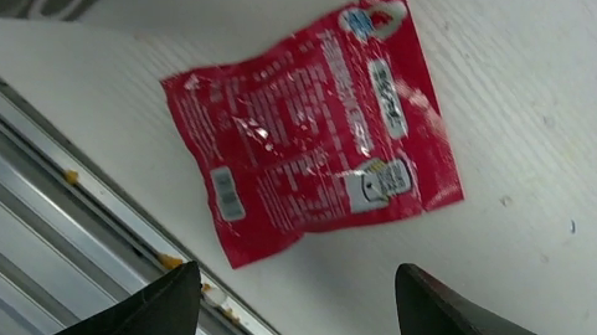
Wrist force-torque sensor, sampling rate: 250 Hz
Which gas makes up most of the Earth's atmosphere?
Nitrogen

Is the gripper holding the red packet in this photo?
No, it isn't.

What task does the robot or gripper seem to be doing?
It seems to be getting ready to pick up the red packet.

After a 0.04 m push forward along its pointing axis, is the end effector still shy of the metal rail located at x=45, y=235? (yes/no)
yes

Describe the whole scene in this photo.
A shiny red packet with pale printed text and a barcode lies on a pale, slightly marked surface. Silvery metal rails run diagonally across the lower left, with some small orange-yellow bits along them. Two dark gripper tips poke in from the bottom edge.

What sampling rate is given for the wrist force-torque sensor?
The sampling rate given is 250 Hz.

